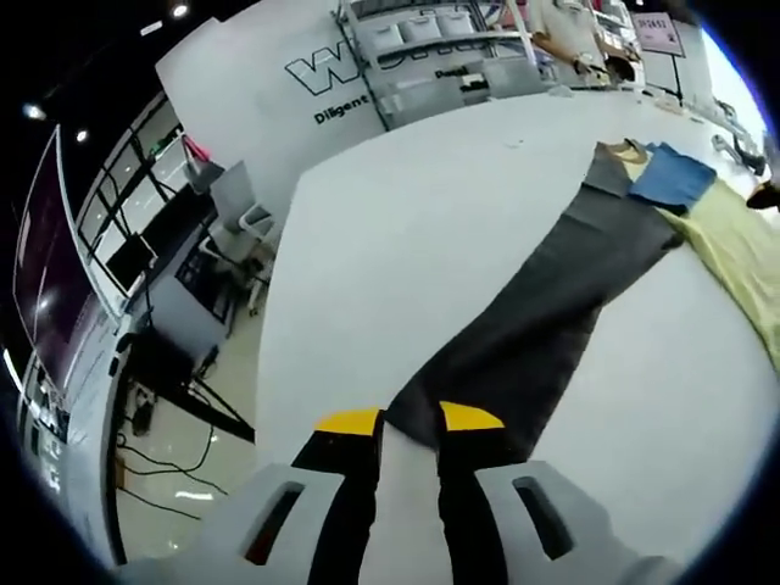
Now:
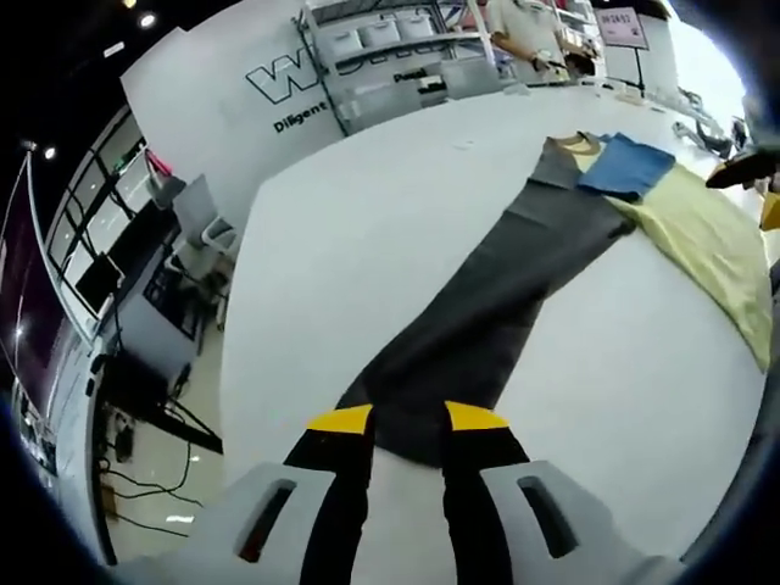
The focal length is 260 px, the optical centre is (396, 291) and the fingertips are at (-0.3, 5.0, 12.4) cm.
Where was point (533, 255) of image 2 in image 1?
[591, 260]
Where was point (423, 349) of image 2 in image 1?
[491, 346]
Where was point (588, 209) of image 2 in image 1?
[639, 218]
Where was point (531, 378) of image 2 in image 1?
[589, 385]
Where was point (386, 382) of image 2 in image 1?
[456, 376]
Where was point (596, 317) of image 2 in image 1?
[649, 328]
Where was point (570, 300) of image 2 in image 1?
[626, 309]
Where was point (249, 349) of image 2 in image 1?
[289, 341]
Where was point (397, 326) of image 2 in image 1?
[458, 323]
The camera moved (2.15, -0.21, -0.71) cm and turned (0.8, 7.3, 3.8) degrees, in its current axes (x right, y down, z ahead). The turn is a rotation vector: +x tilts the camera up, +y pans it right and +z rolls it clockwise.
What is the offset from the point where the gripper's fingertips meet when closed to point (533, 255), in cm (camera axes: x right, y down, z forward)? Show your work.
In image 1: (591, 260)
Lens distortion: too large to triangulate
Estimated depth ≈ 19.8 cm
Right of the camera ≈ 11.7 cm
Down from the camera ≈ -3.1 cm
Offset = (right, down, depth) − fingertips = (11.7, -3.1, 19.8) − (-0.3, 5.0, 12.4) = (12.0, -8.1, 7.4) cm
Would closing now pinch that exact spot? no
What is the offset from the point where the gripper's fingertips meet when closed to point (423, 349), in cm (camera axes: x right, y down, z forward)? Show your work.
In image 1: (491, 346)
Lens distortion: too large to triangulate
Estimated depth ≈ 17.3 cm
Right of the camera = (x − centre x) × depth / focal length = (423 − 396) × 17.3 / 260 = 1.8 cm
Down from the camera = (y − centre y) × depth / focal length = (349 − 291) × 17.3 / 260 = 3.9 cm
Offset = (right, down, depth) − fingertips = (1.8, 3.9, 17.3) − (-0.3, 5.0, 12.4) = (2.1, -1.1, 4.9) cm
Would closing now pinch that exact spot? no
